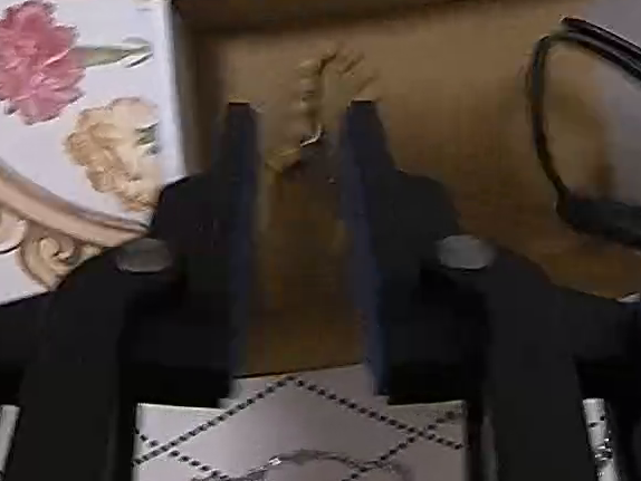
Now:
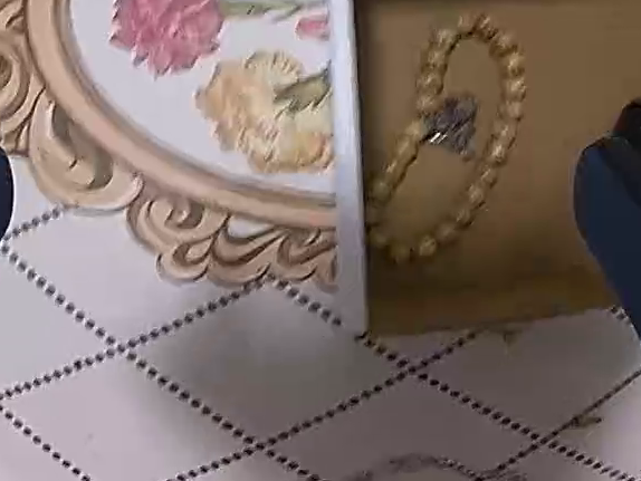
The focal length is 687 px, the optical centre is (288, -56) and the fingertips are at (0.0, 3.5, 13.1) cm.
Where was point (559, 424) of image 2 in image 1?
[433, 419]
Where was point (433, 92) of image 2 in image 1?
[282, 131]
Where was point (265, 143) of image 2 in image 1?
[131, 183]
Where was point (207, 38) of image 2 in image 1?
[70, 86]
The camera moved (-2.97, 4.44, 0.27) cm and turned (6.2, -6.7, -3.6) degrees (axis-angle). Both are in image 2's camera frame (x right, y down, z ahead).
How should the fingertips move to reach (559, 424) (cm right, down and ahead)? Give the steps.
Match in image 1: (433, 419)
Lens distortion: significant, but it mostly cancels in the depth
Corrected for the turn = (433, 419) rotated by (-6.2, 6.7, 3.6) degrees = (500, 569)
Parallax in y = 569 - 424 = 145 px
Pixels from centre = 569 - (-56) = 625 px
Depth = (focal length × move down - pixels from centre × move ahead) / parallax = (687 × 4.44 - 625 × 0.27) / 145 = (3050.28 - 168.75) / 145 = 2881.53 / 145 = 19.9 cm
Right of the camera ≈ 10.3 cm
Down from the camera ≈ 18.3 cm
Offset = (right, down, depth) - fingertips = (10.3, 18.3, 19.9) - (0.0, 3.5, 13.1) = (10.3, 14.8, 6.8) cm
Between the fingers? no
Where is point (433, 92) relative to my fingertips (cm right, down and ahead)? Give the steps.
Match in image 1: (282, 131)
Lens distortion: small
Corrected for the turn = (282, 131) rotated by (-6.2, 6.7, 3.6) degrees = (349, 217)
Parallax in y = 217 - 92 = 125 px
Pixels from centre = 217 - (-56) = 273 px
Depth = (focal length × move down - pixels from centre × move ahead) / parallax = (687 × 4.44 - 273 × 0.27) / 125 = (3050.28 - 73.71) / 125 = 2976.57 / 125 = 23.8 cm
Right of the camera ≈ 5.2 cm
Down from the camera ≈ 5.3 cm
Offset = (right, down, depth) - fingertips = (5.2, 5.3, 23.8) - (0.0, 3.5, 13.1) = (5.2, 1.8, 10.7) cm
Between the fingers? no
